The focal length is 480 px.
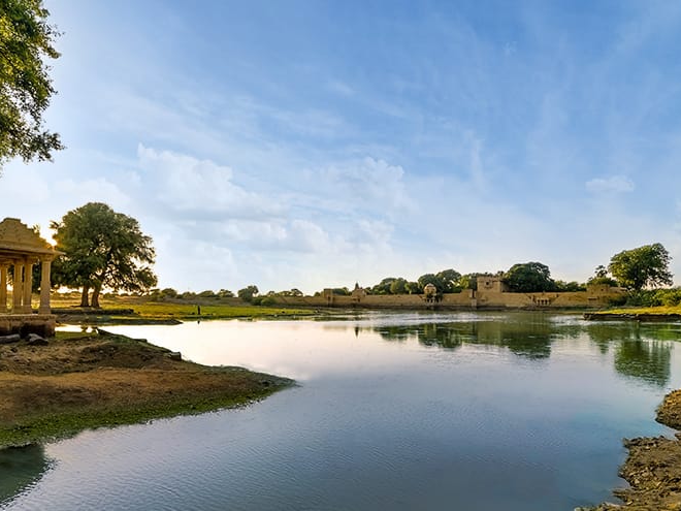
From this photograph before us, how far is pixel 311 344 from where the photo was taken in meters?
24.1

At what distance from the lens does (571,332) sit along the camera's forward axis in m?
34.8

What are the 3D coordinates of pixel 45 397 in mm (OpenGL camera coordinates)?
(-5707, -2761, -8815)

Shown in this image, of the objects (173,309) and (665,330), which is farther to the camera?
(173,309)

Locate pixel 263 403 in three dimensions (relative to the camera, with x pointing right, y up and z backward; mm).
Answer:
(-1751, -3314, -10684)

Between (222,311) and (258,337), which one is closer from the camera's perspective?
(258,337)

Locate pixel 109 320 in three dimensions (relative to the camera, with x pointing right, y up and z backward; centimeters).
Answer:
(-1694, -478, -3383)

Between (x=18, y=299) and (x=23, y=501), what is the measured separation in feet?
61.2

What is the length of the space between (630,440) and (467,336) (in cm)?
2364

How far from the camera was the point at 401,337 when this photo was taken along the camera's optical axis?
1182 inches

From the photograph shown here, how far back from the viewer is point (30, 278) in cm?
1922

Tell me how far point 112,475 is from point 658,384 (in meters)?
14.5

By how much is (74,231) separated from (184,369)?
125 ft

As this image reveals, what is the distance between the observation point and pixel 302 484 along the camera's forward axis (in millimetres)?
6202

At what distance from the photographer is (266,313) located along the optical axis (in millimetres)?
55320

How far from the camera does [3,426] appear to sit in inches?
291

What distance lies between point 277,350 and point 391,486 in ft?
49.3

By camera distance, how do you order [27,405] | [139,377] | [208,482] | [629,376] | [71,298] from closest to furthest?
[208,482] → [27,405] → [139,377] → [629,376] → [71,298]

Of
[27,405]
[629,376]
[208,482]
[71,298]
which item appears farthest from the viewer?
[71,298]

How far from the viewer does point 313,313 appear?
210 ft

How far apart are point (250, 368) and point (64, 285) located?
3439 cm

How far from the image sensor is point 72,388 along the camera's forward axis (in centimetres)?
949
